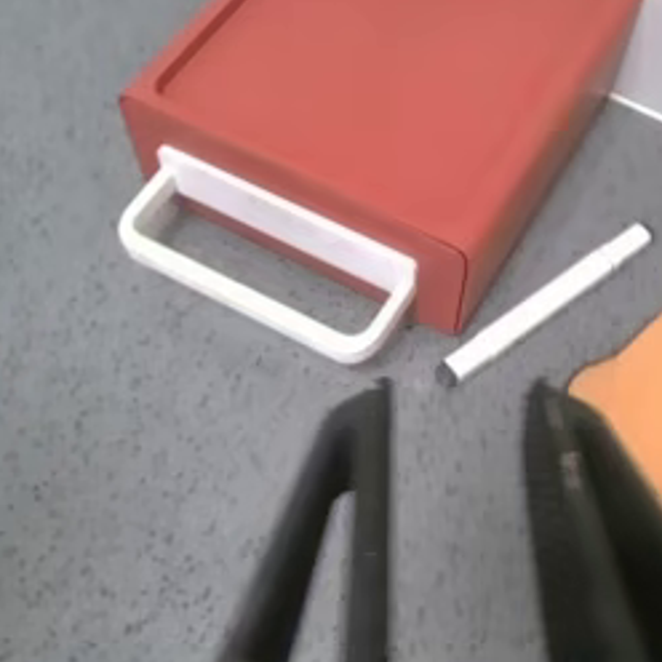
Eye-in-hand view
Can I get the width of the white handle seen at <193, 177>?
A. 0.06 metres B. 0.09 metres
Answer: A
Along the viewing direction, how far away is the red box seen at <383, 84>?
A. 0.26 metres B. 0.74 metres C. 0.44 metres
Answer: C
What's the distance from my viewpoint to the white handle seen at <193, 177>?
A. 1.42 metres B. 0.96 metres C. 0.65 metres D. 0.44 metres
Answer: D
